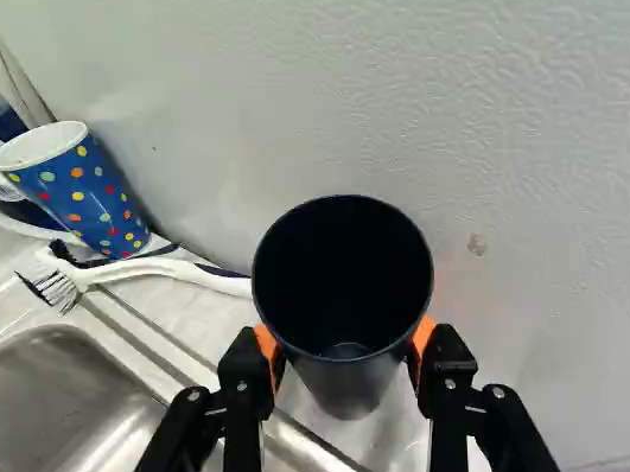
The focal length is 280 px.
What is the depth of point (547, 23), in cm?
7.7
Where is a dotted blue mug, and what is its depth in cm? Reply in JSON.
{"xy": [53, 163], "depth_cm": 25.5}
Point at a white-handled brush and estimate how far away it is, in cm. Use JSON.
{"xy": [59, 284], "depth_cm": 29.2}
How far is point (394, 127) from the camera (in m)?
0.122
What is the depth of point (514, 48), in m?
0.085
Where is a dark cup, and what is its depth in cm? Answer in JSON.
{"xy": [344, 263], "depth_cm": 16.7}
